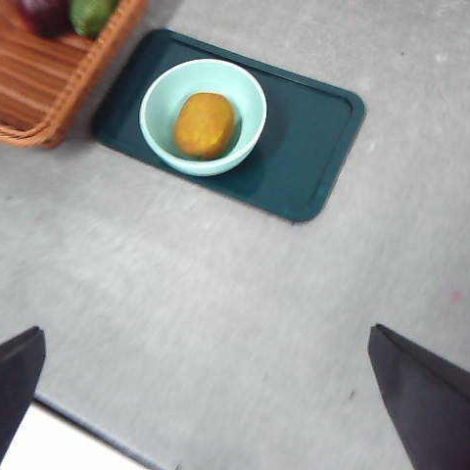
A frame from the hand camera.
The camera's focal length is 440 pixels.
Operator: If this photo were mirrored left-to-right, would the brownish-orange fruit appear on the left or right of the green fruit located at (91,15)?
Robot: left
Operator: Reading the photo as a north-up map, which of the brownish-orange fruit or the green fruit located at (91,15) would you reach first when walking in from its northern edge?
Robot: the green fruit
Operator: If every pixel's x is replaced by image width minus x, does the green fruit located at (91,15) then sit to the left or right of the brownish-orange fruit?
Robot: right
